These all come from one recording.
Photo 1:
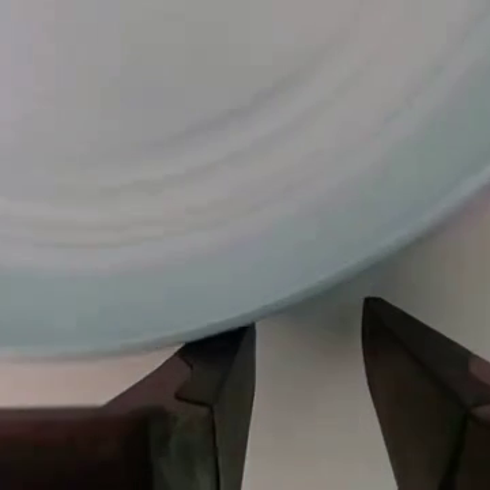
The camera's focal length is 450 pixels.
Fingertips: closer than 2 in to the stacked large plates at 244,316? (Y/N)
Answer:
Y
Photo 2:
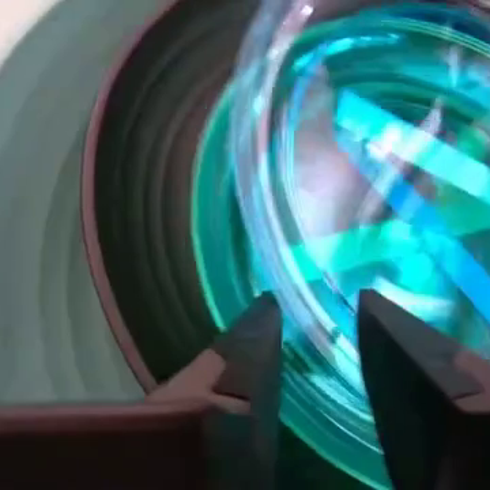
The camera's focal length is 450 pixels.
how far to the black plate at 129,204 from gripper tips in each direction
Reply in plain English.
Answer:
In gripper coordinates, the offset from the fingertips to the black plate at 129,204 is 2.0 in left, 0.9 in up and 0.9 in forward.
